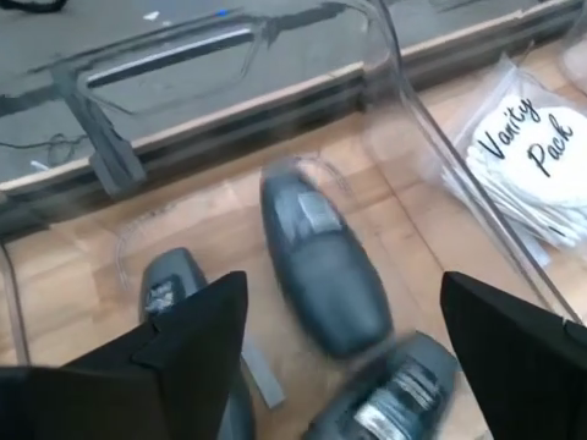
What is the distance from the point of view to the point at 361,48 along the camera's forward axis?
0.777 ft

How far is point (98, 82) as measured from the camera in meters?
0.175

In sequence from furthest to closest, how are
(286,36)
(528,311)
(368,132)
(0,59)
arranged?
(0,59) > (368,132) > (286,36) > (528,311)

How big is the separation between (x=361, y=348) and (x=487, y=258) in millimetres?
105

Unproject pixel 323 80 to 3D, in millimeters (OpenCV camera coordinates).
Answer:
(19, -88, 249)

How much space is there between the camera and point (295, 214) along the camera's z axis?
0.201 m

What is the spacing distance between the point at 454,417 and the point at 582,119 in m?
0.187

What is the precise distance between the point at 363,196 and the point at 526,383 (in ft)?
0.599

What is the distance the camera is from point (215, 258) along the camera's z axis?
9.07 inches

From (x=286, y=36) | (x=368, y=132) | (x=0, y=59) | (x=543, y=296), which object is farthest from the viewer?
(x=0, y=59)

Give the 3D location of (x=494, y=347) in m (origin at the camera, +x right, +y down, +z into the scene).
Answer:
(0.042, 0.027, 0.080)

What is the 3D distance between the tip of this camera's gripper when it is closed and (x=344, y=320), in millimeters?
72

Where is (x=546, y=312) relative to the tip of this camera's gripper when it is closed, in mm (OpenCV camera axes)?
(36, -1, -32)

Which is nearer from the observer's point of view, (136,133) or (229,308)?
(229,308)

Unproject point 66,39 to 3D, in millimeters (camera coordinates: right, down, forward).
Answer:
(-826, -658, 1476)

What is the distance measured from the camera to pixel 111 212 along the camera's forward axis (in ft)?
0.792

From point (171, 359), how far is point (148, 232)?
0.610 ft

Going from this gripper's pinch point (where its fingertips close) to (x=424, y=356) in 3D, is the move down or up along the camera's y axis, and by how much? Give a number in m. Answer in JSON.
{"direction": "down", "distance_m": 0.038}

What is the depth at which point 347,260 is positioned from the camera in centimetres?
18.4

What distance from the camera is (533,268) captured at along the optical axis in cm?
22.5

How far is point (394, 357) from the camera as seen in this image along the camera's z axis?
6.66 inches

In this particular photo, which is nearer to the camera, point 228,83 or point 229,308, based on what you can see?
point 229,308

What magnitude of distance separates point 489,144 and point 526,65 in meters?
0.112

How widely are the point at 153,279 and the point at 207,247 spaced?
0.040 meters

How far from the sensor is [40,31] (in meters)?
1.496

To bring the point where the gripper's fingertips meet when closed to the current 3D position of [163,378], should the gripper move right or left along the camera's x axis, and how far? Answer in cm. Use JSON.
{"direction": "left", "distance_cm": 3.5}

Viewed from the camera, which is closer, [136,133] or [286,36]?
[286,36]
